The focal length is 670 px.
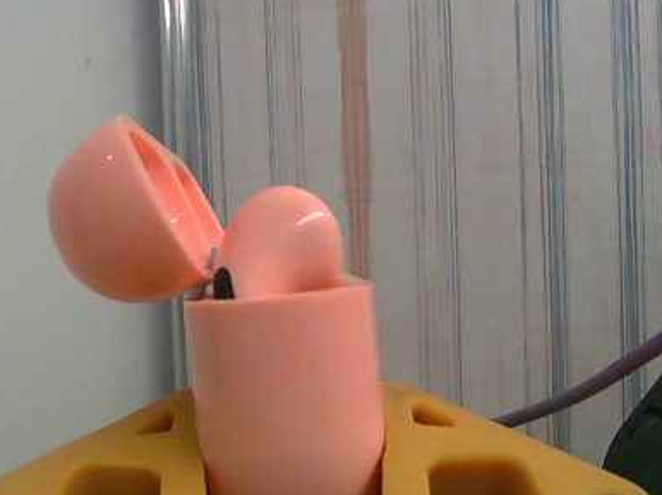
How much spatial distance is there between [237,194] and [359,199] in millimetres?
176

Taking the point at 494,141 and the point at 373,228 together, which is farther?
the point at 373,228

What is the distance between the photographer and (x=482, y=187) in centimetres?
76.3

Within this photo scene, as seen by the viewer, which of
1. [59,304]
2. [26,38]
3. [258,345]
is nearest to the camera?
[258,345]

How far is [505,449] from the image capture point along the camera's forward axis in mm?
79

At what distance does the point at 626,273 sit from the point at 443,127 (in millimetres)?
247

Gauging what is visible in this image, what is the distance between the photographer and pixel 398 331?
82.5 cm

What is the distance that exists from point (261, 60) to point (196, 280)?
32.33 inches

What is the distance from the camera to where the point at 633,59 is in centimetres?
68.2

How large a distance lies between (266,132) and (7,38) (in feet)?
1.085

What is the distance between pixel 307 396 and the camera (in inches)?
2.81

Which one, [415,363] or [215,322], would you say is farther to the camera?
[415,363]

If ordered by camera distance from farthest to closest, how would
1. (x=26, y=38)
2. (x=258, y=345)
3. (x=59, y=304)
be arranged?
(x=59, y=304), (x=26, y=38), (x=258, y=345)

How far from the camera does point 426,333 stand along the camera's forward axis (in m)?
0.812

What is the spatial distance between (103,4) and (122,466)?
0.875 m

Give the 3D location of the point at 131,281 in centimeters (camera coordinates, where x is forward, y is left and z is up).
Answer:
(7.6, 2.3, -0.4)

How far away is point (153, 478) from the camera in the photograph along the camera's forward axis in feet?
0.239

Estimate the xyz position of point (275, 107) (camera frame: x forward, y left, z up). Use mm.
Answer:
(855, 73, 183)

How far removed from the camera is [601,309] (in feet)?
2.389

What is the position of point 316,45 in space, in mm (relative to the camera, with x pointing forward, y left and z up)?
(822, 18, 255)

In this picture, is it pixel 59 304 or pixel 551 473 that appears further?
pixel 59 304

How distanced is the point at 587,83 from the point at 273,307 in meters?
0.714

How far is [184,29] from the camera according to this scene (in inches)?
34.95
